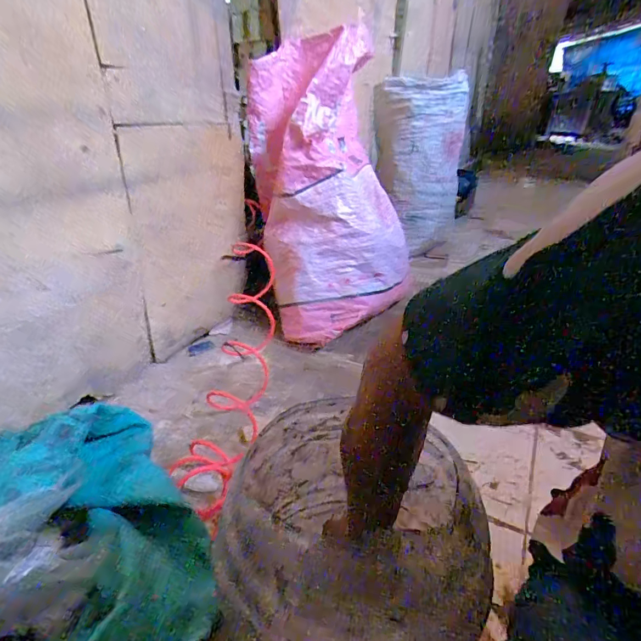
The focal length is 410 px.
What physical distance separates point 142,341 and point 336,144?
28.22 inches

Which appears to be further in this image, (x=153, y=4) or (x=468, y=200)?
(x=468, y=200)

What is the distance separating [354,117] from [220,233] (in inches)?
19.14

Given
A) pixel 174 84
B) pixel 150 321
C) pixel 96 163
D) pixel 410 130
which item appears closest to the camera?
pixel 96 163

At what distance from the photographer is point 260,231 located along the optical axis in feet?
3.815

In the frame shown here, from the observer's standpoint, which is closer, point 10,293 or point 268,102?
point 10,293

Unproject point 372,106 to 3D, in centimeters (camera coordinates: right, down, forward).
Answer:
(16.7, -68.8, 133.4)

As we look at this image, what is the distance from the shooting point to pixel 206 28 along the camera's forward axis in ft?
2.677

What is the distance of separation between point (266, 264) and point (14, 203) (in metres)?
0.564

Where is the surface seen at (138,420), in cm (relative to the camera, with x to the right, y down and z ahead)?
(-28.3, 15.5, 64.4)

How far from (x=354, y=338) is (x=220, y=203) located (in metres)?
0.487

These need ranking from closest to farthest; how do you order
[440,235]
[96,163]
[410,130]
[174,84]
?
1. [96,163]
2. [174,84]
3. [410,130]
4. [440,235]

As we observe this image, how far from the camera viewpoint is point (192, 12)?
78.0 centimetres

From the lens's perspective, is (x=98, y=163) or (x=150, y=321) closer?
(x=98, y=163)

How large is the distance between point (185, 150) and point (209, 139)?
0.262 feet

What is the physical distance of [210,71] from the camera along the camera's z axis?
2.833 feet

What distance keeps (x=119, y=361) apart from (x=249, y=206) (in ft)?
1.725

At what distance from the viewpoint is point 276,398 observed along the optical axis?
909 millimetres

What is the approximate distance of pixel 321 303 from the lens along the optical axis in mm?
1037

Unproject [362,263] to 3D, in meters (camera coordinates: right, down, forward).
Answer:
(0.105, -0.144, 1.039)

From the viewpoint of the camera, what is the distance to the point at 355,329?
3.620ft

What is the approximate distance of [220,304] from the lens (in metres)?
1.114

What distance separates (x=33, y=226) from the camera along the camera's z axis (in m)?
0.671
